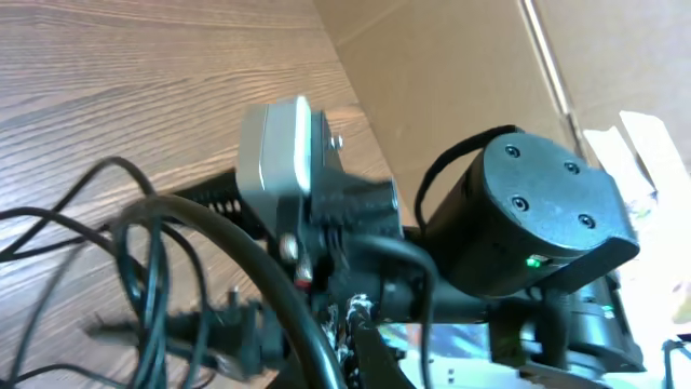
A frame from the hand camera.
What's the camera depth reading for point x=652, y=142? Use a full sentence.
In this image, the depth of point x=652, y=142 is roughly 69.4 centimetres.

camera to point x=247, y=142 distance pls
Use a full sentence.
Relative to the camera, point x=247, y=142 sits at a depth of 12.2 centimetres.

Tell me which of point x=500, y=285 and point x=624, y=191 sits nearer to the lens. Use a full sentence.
Of the two, point x=500, y=285 and point x=624, y=191, the one nearest the camera is point x=500, y=285.

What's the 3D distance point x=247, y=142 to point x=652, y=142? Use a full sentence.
Point x=247, y=142 and point x=652, y=142 are 86.7 centimetres apart.

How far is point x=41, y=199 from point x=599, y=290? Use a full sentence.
The actual distance between point x=41, y=199 and point x=599, y=290 is close to 48.5 centimetres.

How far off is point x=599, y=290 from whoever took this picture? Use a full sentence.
The depth of point x=599, y=290 is 21.0 centimetres.

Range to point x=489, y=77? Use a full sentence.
Seen from the camera, point x=489, y=77 lies at a depth of 78.4 centimetres.

